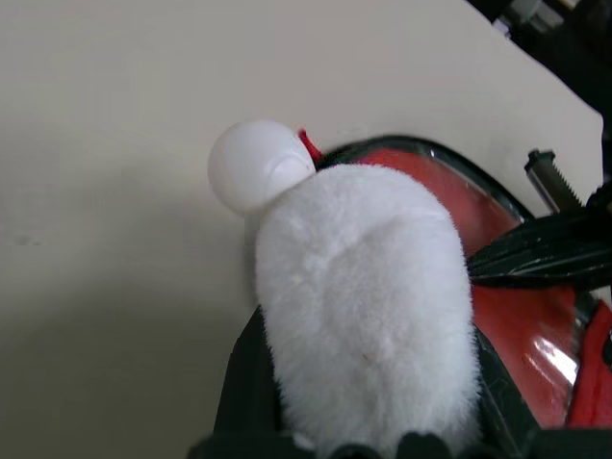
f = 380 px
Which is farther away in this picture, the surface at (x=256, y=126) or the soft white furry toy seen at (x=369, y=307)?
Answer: The surface at (x=256, y=126).
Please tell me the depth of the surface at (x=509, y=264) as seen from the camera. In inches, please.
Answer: 6.5 inches.
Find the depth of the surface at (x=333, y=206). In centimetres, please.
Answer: 6.9 centimetres.
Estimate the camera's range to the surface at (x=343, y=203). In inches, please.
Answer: 2.7 inches.
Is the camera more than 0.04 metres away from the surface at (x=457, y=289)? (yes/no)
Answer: Yes.
